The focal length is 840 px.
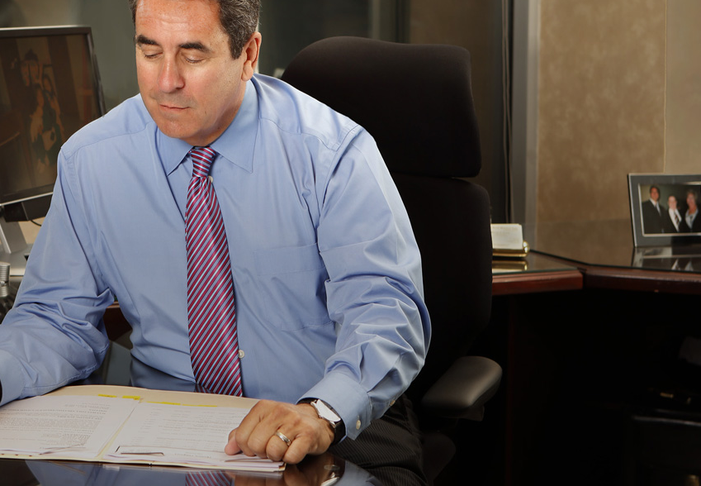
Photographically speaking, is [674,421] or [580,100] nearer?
[674,421]

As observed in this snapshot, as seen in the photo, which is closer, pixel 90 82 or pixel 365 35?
pixel 90 82

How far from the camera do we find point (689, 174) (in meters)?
2.29

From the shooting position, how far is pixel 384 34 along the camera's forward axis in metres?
3.09

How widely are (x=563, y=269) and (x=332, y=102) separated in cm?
74

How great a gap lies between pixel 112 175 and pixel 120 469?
60cm

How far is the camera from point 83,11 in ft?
8.18

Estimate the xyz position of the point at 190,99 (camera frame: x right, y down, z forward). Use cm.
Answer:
(-23, -21, 122)

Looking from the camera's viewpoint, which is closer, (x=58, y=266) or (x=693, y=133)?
(x=58, y=266)

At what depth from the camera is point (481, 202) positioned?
1.51 m

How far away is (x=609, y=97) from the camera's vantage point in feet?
9.36

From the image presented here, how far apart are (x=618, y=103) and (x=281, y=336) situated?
194 centimetres

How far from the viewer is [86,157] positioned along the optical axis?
1343 millimetres

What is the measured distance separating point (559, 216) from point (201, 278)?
202 centimetres

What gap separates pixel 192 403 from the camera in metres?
1.03

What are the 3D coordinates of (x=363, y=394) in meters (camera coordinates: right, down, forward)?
(0.02, 0.19, 1.06)

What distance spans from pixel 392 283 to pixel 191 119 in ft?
1.25

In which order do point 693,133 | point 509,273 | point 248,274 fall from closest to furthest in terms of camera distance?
1. point 248,274
2. point 509,273
3. point 693,133

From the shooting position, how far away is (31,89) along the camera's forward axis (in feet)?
6.00

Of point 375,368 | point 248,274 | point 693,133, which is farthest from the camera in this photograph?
point 693,133

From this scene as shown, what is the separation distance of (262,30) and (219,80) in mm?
1739

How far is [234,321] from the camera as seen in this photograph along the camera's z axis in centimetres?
127

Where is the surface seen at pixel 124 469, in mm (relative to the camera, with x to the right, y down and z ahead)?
(-227, 227, 855)
